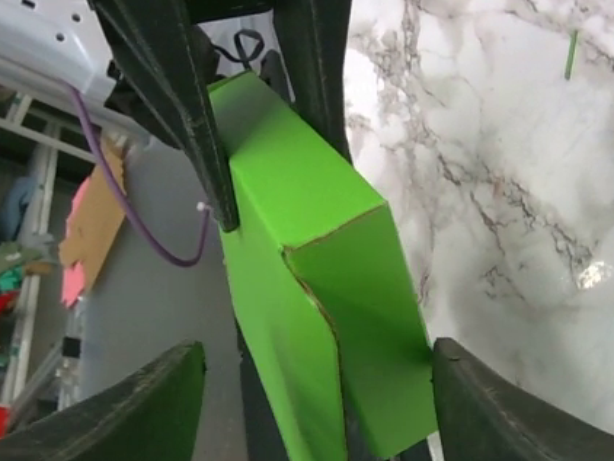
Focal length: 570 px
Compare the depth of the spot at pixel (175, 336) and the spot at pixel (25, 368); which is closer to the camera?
the spot at pixel (175, 336)

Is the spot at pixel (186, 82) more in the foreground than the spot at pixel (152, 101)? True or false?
true

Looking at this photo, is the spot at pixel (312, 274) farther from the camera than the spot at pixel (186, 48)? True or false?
false

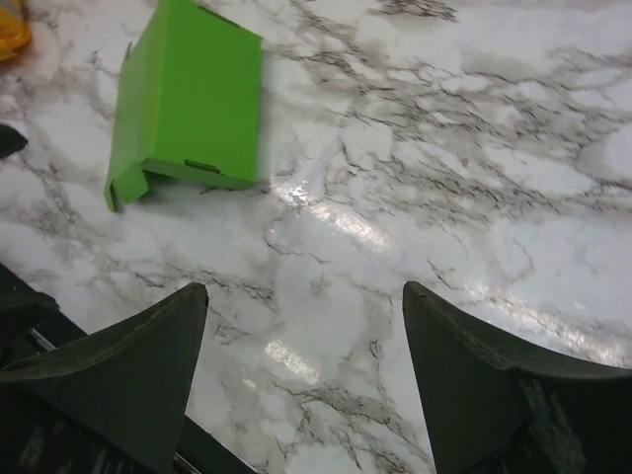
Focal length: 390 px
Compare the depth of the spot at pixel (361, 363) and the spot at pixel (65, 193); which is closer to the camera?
the spot at pixel (361, 363)

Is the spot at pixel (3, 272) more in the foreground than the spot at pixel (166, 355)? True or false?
false

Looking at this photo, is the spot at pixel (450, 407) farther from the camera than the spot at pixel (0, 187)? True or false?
false

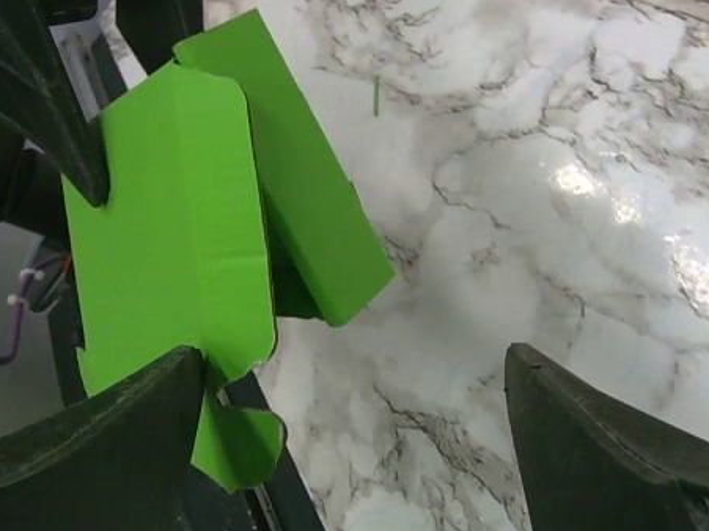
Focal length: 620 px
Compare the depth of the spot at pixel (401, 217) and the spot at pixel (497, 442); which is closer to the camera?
the spot at pixel (497, 442)

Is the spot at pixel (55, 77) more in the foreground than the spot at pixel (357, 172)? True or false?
true

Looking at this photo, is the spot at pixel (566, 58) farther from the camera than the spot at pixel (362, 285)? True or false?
true

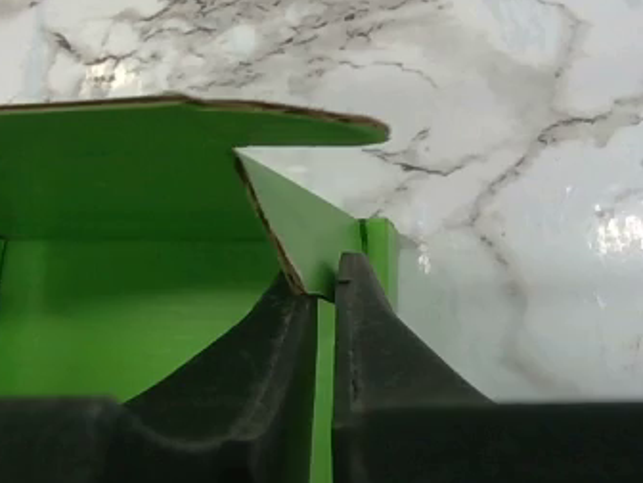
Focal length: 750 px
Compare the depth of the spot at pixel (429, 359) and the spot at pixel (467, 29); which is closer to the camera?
the spot at pixel (429, 359)

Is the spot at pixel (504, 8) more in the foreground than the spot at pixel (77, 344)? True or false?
true

